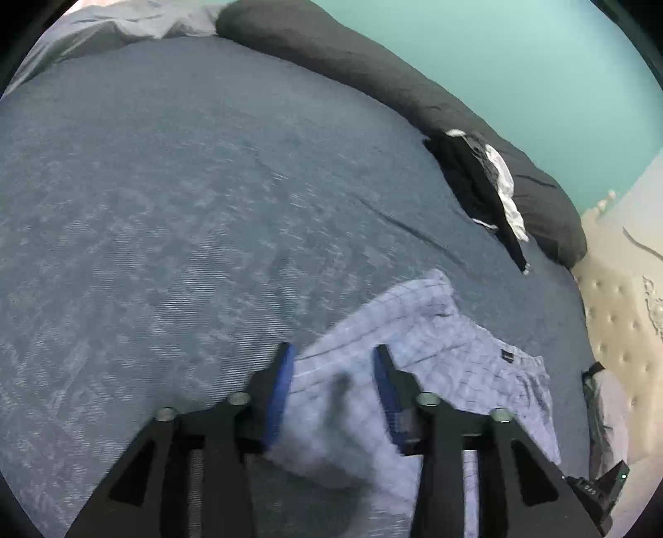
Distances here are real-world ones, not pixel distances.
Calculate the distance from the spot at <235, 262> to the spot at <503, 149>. Roughly 99.9 cm.
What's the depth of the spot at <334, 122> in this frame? Roughly 39.3 cm.
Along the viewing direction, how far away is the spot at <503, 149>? Roughly 69.4 cm.
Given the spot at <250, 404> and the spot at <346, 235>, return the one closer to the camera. The spot at <250, 404>.
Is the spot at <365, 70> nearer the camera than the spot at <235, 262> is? No.
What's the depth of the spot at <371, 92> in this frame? Roughly 61.7 cm.
